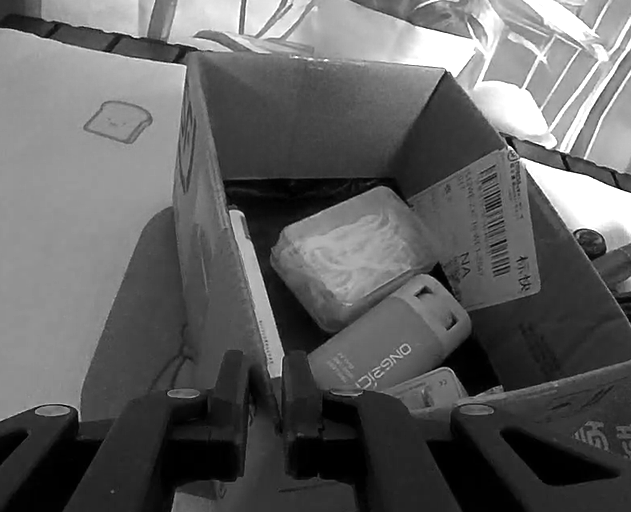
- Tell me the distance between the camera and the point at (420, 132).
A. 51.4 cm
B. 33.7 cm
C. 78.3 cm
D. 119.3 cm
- B. 33.7 cm
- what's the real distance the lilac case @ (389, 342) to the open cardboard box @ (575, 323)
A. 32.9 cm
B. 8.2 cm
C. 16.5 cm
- B. 8.2 cm
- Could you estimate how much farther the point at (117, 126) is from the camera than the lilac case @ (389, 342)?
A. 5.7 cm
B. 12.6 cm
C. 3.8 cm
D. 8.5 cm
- B. 12.6 cm
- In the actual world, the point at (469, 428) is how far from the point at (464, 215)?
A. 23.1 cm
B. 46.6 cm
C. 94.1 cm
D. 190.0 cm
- A. 23.1 cm
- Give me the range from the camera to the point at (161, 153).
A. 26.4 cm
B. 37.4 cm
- B. 37.4 cm
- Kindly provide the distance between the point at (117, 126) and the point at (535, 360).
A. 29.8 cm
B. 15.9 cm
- A. 29.8 cm
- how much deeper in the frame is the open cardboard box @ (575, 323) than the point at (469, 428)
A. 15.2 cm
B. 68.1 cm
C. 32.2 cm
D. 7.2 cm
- A. 15.2 cm
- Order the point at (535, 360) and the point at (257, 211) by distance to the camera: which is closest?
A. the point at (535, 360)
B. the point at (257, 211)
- A. the point at (535, 360)
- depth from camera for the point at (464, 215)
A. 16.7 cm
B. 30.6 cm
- B. 30.6 cm
